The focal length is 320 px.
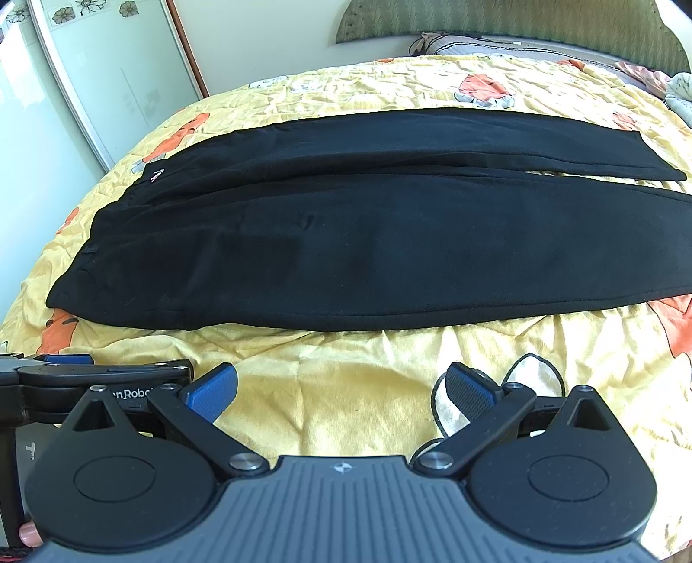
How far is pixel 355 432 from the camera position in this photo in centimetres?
17.5

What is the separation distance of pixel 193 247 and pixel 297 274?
0.391 feet

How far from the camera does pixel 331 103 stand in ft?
1.628

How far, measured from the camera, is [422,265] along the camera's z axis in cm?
22.7

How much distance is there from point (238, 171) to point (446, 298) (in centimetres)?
27.3

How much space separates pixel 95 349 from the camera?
248 millimetres

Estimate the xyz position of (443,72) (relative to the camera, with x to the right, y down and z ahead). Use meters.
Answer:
(0.210, -0.453, 0.539)

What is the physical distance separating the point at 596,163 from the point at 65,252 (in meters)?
0.732

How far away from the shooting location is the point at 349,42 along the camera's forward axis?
1.226 metres

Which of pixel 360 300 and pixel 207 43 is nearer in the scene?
pixel 360 300

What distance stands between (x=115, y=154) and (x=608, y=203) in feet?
4.426

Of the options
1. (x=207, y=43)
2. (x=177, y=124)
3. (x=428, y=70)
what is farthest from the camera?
(x=207, y=43)

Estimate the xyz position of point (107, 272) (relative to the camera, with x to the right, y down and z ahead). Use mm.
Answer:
(-270, -21, 299)

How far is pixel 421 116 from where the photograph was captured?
37.2 centimetres

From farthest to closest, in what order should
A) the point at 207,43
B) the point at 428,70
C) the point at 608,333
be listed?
the point at 207,43 > the point at 428,70 > the point at 608,333

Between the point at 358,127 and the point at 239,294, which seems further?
the point at 358,127

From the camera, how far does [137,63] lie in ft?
2.884

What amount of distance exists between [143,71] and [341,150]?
1.273m

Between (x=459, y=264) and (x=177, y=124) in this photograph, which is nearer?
(x=459, y=264)

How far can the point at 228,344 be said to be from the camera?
0.227 metres

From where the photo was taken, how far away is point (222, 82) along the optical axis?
56.49 inches

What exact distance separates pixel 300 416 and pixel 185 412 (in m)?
0.121

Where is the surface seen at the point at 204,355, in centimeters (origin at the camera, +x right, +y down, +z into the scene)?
(-10.4, 4.9, 22.5)
